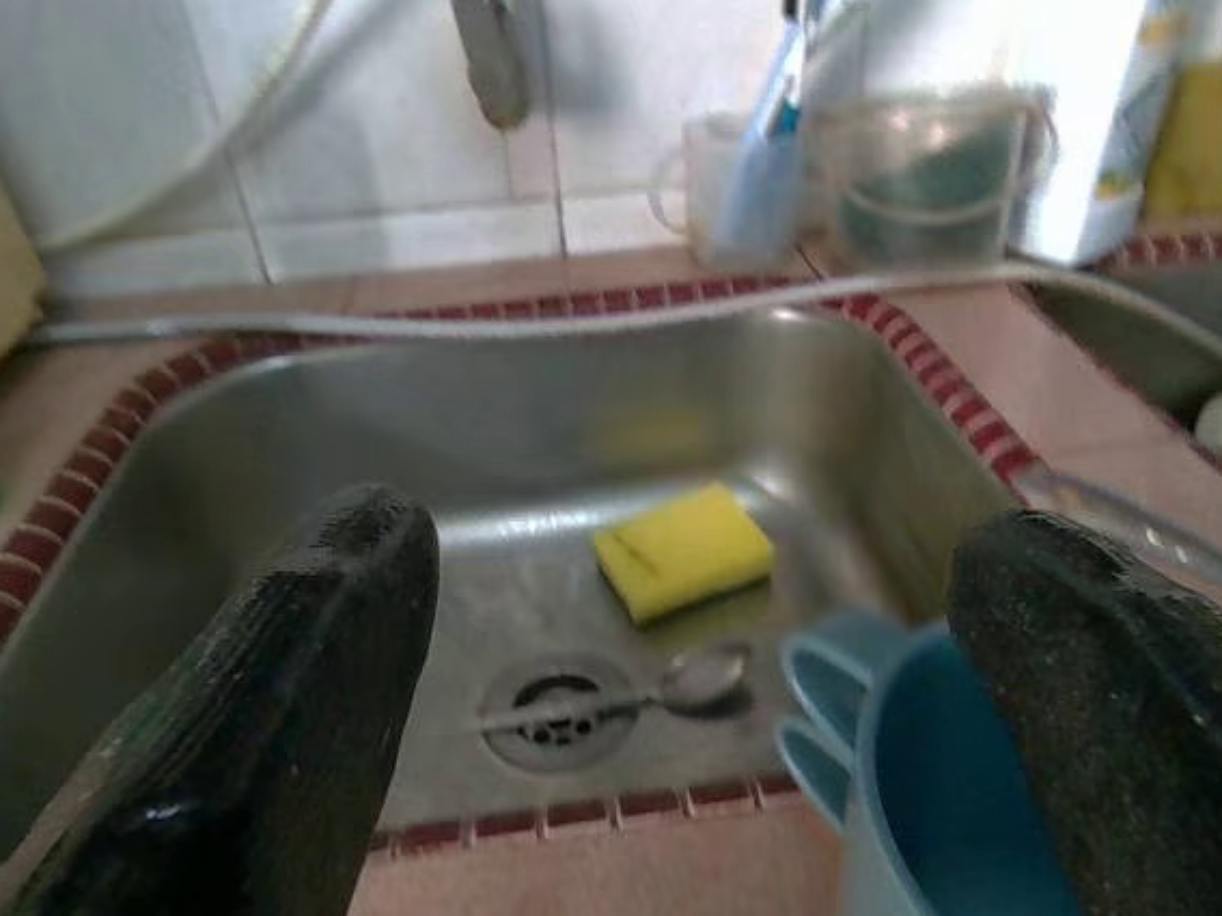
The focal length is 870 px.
Operator: how wide the sponge @ (x=695, y=546) is in millimetres?
Robot: About 97 mm across.
